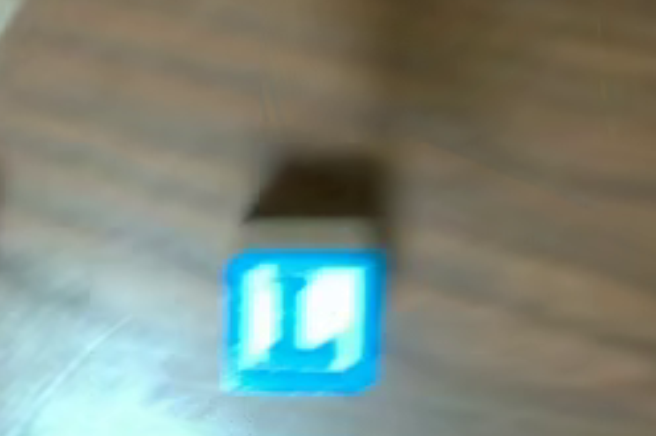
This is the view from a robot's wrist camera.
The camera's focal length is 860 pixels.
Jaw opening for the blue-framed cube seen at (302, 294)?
31 mm
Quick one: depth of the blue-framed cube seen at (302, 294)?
175 mm
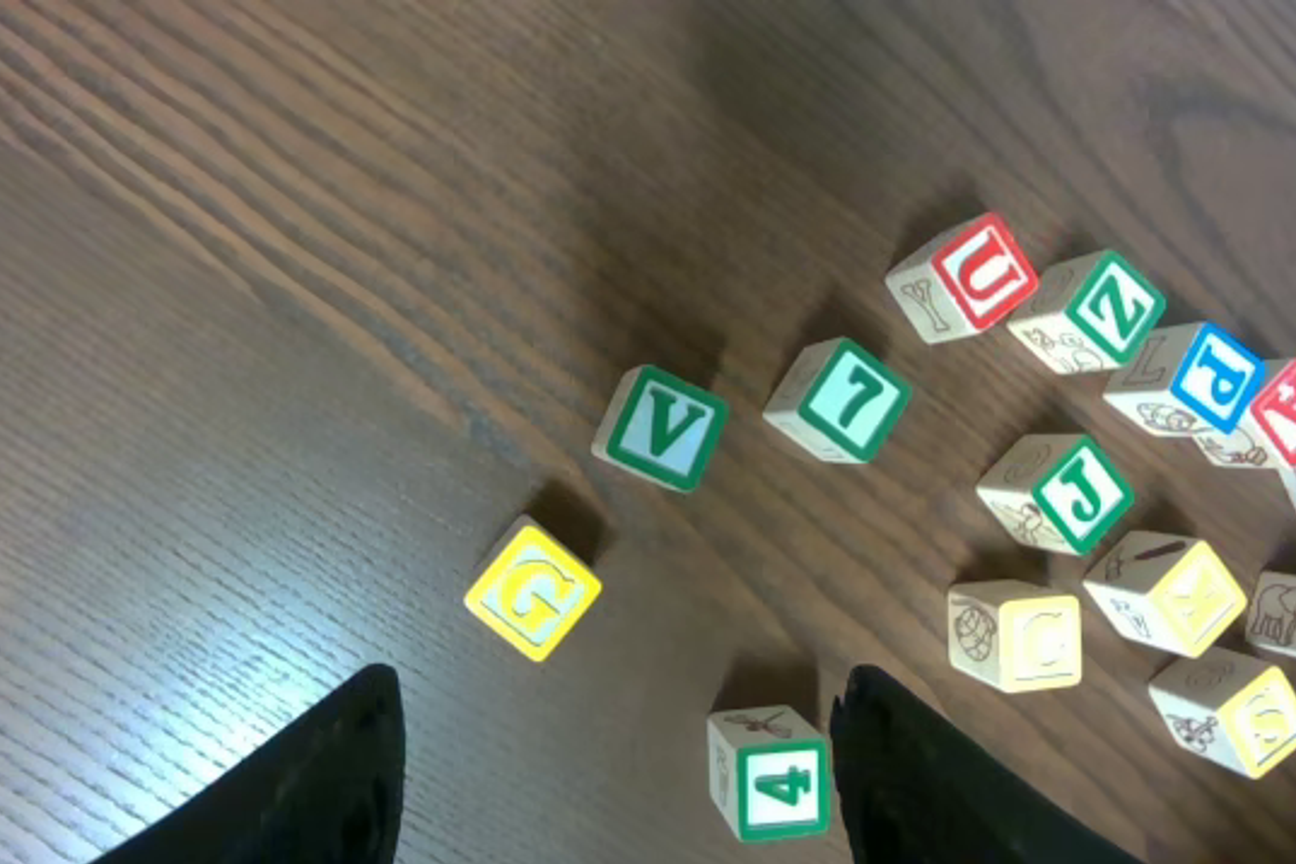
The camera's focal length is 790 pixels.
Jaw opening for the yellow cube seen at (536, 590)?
33 mm
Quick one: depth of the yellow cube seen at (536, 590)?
229 mm
